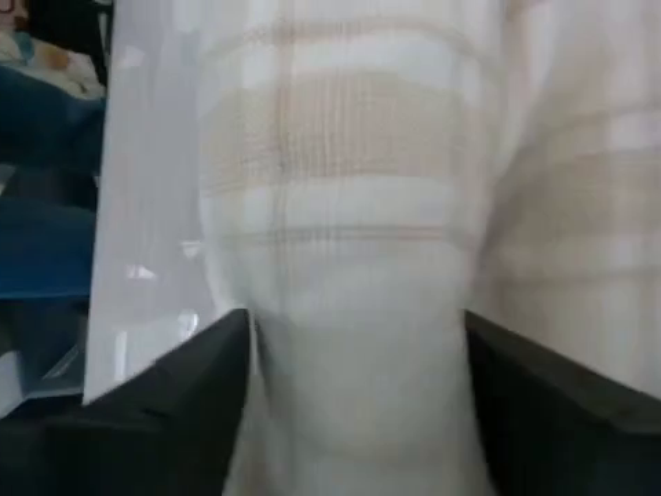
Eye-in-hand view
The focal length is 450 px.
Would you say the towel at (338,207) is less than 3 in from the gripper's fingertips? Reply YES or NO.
YES.
